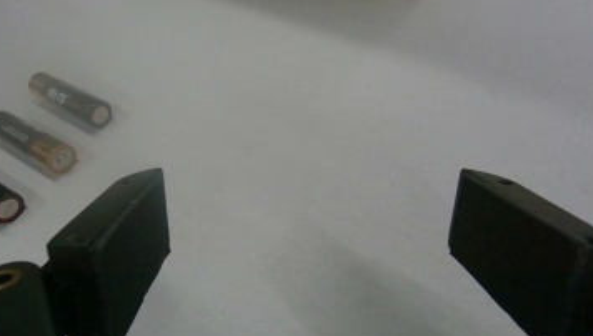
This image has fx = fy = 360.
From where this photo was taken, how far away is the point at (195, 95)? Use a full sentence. The camera is separated from the point at (195, 95) by 18.6 cm.
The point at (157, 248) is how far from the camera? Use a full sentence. The camera is separated from the point at (157, 248) by 8.7 cm.
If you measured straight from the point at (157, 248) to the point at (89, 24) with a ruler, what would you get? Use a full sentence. In the real scene, the point at (157, 248) and the point at (89, 24) are separated by 20.8 cm, point to point.
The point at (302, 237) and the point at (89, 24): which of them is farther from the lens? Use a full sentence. Out of the point at (302, 237) and the point at (89, 24), the one further from the camera is the point at (89, 24).
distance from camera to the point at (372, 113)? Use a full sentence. The z-distance from the camera to the point at (372, 113) is 17.6 cm.
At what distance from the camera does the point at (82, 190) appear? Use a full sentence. Measured from the camera, the point at (82, 190) is 15.4 cm away.
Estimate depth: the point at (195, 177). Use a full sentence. The image puts the point at (195, 177) at a depth of 15.7 cm.
